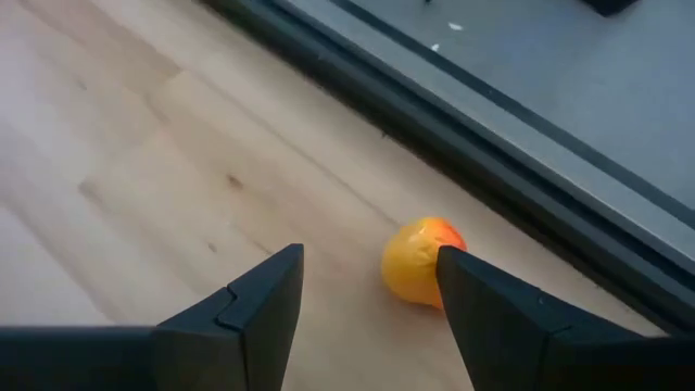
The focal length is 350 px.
Input: Depth of the dark frame rail at pixel (510, 173) from the viewer (centimetres)?
Output: 14.3 centimetres
Input: How far does the camera sit from the spot at (577, 197) (centimetres)?
Output: 14.0 centimetres
Input: what depth is the spot at (179, 27) at
Answer in centimetres.
Output: 18.8 centimetres
Input: From where this photo was taken, how far away is the spot at (62, 25) (centimetres)?
Output: 18.2 centimetres
